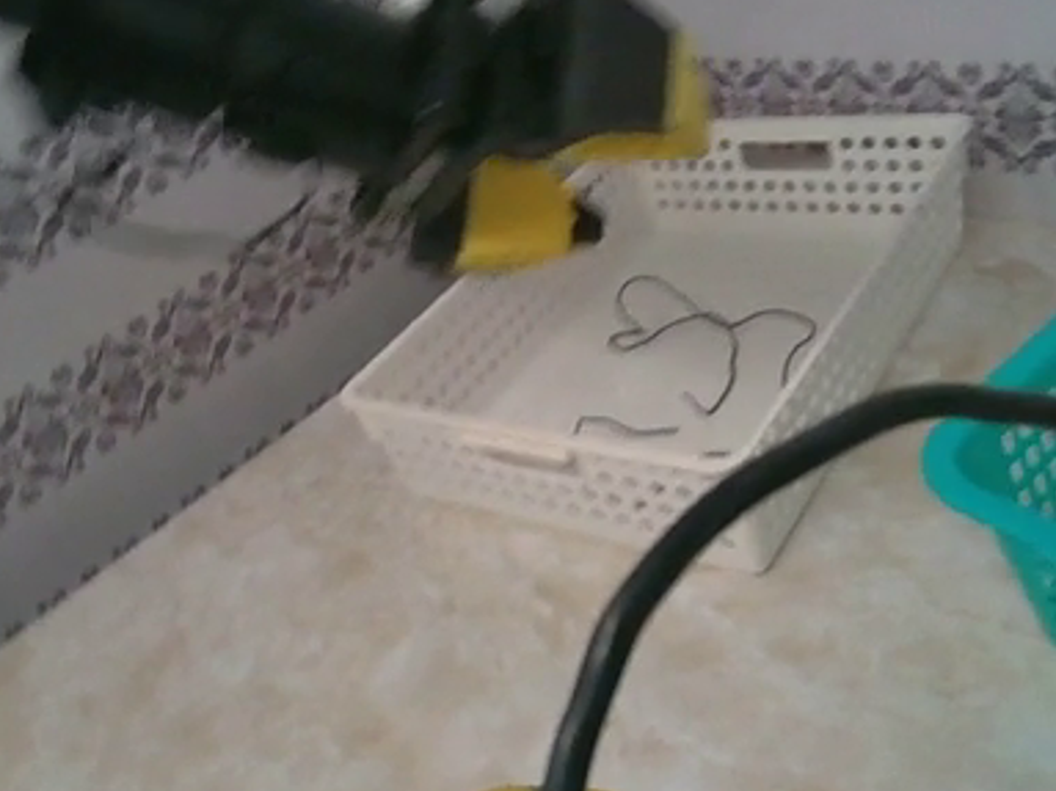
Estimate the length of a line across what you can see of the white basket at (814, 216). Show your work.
True size ≈ 38.3 cm
Opposite edges: (427, 494), (968, 127)
Size in the image = sqrt((968 - 427)^2 + (494 - 127)^2) = 654 px
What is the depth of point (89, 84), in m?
0.312
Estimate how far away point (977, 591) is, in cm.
47.6
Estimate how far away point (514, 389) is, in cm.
71.0
